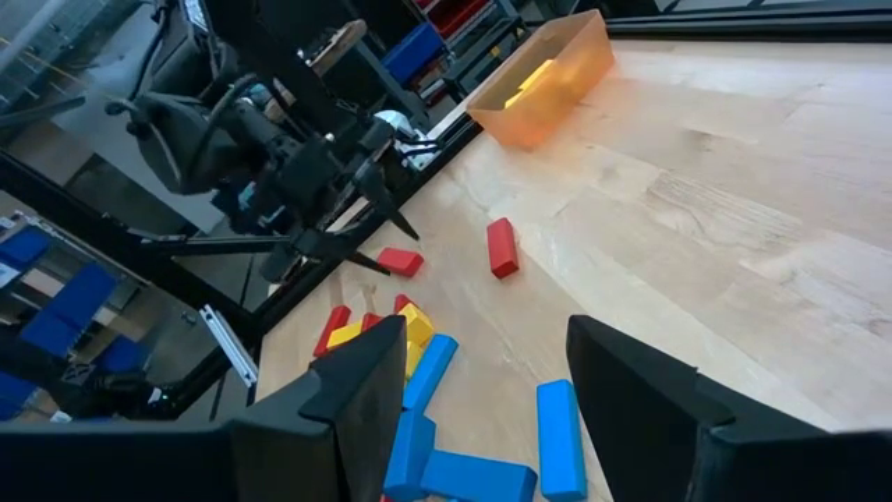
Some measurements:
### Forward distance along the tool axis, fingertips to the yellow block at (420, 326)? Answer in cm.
31.0

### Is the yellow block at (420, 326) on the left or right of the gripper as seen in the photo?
left

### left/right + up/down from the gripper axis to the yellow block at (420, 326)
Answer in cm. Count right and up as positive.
-4.0, -17.7

